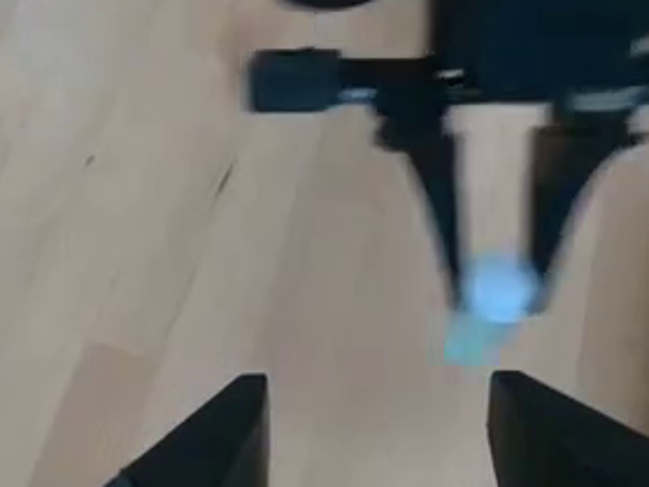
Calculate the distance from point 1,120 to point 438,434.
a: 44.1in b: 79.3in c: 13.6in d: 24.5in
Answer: c
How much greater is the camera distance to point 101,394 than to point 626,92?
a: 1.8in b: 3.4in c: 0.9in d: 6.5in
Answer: d
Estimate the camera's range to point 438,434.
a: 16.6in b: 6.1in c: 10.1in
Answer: a
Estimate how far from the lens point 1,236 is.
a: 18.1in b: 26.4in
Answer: a
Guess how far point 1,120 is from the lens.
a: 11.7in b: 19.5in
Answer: b
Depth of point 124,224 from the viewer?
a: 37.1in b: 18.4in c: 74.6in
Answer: b
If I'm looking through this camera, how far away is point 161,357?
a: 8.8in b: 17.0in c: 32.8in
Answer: b
